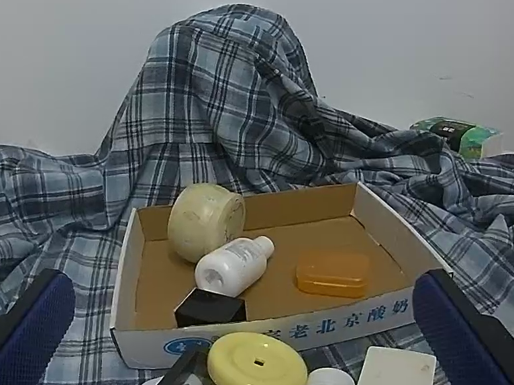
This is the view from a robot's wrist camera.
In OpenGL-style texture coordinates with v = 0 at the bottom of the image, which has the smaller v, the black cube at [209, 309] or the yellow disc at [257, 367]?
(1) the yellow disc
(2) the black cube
1
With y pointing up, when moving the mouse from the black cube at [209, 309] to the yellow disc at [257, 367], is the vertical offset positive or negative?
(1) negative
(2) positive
1
